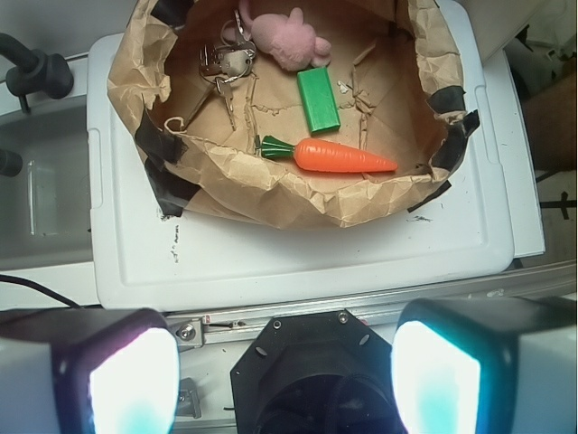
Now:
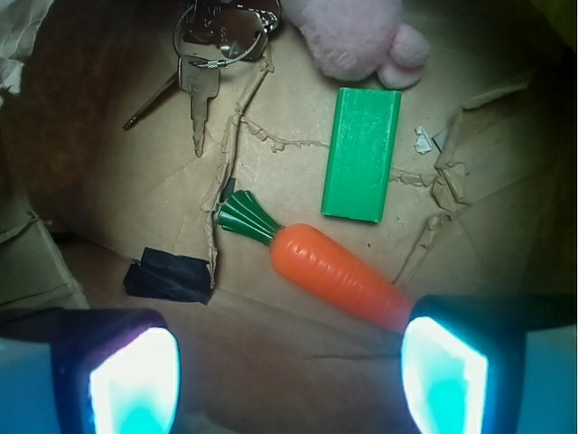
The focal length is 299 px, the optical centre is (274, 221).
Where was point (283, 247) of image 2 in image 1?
[301, 150]
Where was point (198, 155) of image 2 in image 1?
[234, 129]
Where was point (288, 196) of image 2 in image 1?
[290, 133]
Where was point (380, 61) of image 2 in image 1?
[312, 55]
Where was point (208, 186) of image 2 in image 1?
[246, 142]
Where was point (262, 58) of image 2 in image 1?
[251, 73]
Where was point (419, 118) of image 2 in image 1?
[337, 78]
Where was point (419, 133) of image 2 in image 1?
[339, 84]
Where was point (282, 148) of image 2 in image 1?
[277, 112]
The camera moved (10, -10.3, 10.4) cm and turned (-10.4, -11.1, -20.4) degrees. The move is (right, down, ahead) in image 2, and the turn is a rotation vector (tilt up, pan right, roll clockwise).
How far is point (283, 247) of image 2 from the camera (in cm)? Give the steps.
In image 1: (301, 150)
Lens distortion: small
Corrected for the turn = (301, 150) rotated by (10.4, 11.1, 20.4) degrees = (400, 112)
Disparity in y = 112 - 247 = -135 px
Pixels from centre = 112 - 221 = -109 px
Depth = (focal length × move down - pixels from centre × move ahead) / disparity = (299 × (-10.3) - (-109) × 10.4) / (-135) = (-3079.7 - (-1133.6)) / (-135) = -1946.1 / (-135) = 14.4 cm
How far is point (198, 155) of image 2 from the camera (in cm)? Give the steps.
In image 1: (234, 129)
Lens distortion: small
Corrected for the turn = (234, 129) rotated by (10.4, 11.1, 20.4) degrees = (338, 67)
Disparity in x = 338 - 198 = 140 px
Pixels from centre = 338 - 274 = 64 px
Depth = (focal length × move right - pixels from centre × move ahead) / disparity = (299 × 10 - 64 × 10.4) / 140 = (2990 - 665.6) / 140 = 2324.4 / 140 = 16.6 cm
